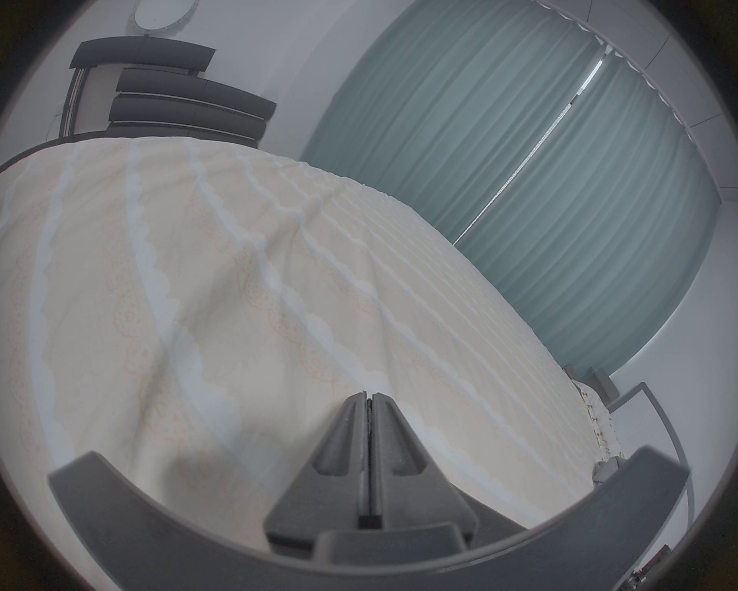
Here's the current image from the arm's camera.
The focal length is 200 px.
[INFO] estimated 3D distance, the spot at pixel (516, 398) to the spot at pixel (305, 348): 296 mm
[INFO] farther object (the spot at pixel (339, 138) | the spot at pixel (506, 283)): the spot at pixel (339, 138)
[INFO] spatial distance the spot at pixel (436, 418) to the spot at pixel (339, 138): 2003 mm
